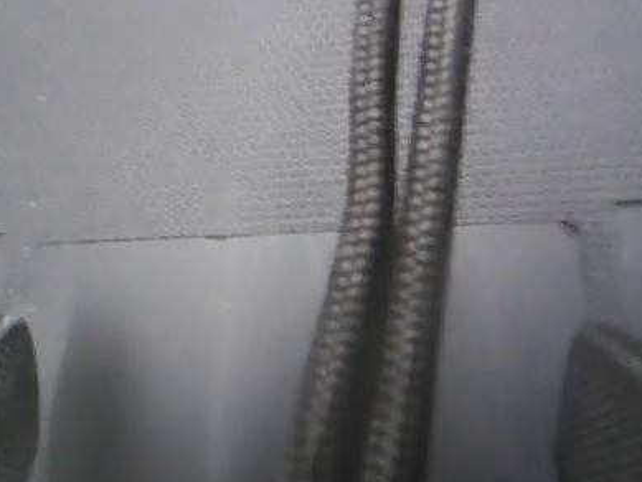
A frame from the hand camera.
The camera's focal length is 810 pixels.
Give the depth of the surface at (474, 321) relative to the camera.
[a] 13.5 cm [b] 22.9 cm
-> [a] 13.5 cm
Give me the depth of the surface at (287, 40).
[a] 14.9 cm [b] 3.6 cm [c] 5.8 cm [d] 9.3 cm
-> [a] 14.9 cm
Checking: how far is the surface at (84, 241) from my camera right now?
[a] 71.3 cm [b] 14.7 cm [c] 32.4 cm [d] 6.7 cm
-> [b] 14.7 cm
